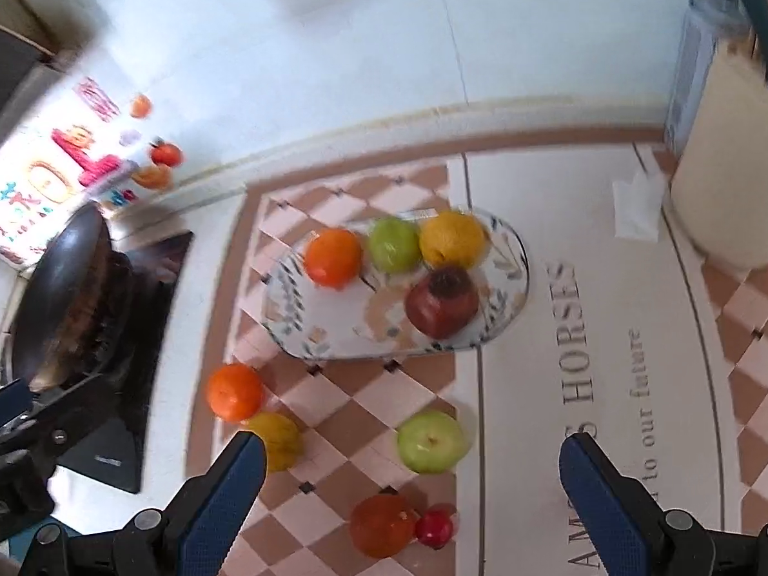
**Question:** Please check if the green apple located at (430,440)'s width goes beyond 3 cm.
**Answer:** yes

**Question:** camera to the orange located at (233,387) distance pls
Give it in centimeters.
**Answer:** Looks like 37 cm.

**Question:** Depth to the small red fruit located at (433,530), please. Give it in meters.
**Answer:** Roughly 0.29 m.

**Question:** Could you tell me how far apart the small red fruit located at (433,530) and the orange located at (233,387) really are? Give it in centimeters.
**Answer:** Roughly 23 cm.

